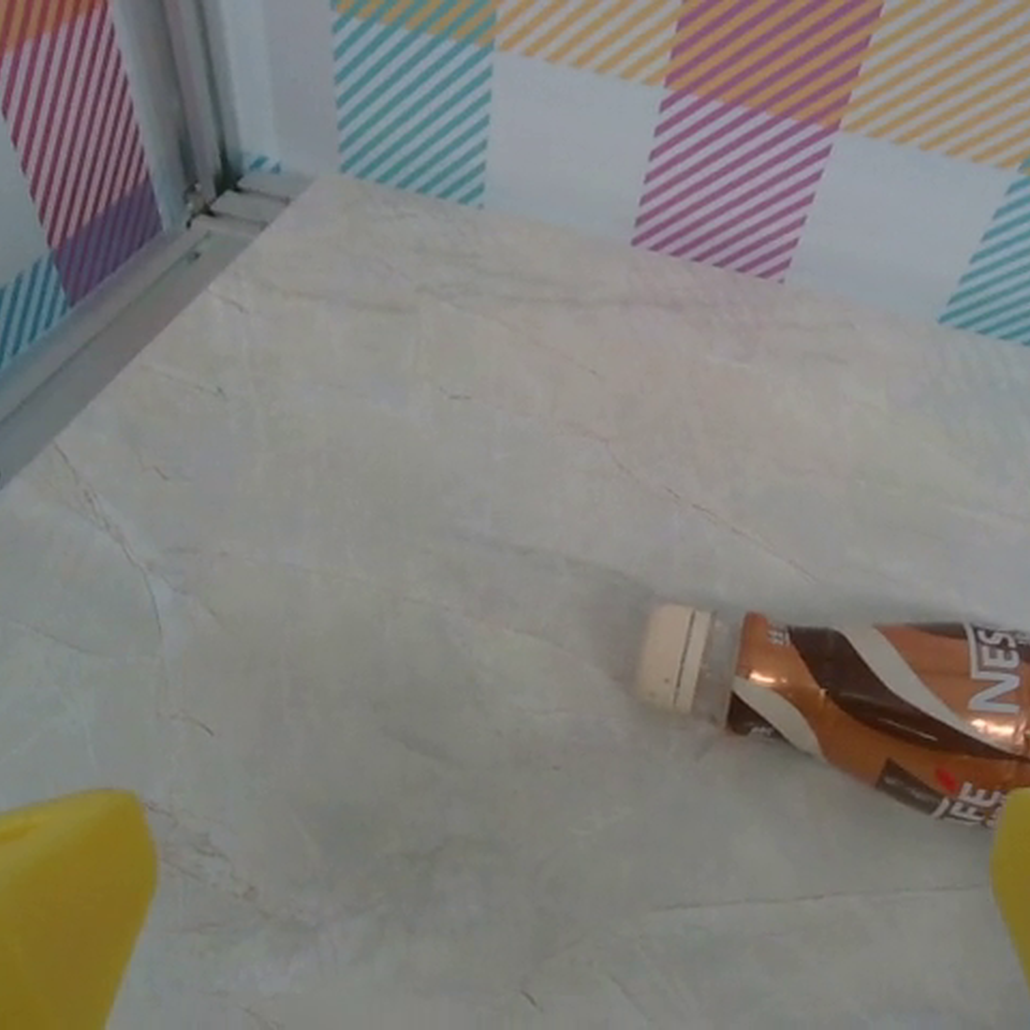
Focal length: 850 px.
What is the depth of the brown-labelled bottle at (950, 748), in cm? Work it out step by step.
True size ≈ 5.4 cm
Opposite edges: (946, 818), (958, 623)
Size in the image = √((958 - 946)² + (818 - 623)²) = 195 px
Distance from the camera = focal length · true size / size in the image = 850 · 5.4 / 195 = 23.5 cm
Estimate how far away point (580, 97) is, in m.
0.424
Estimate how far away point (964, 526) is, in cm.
34.3
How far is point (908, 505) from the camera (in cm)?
34.6
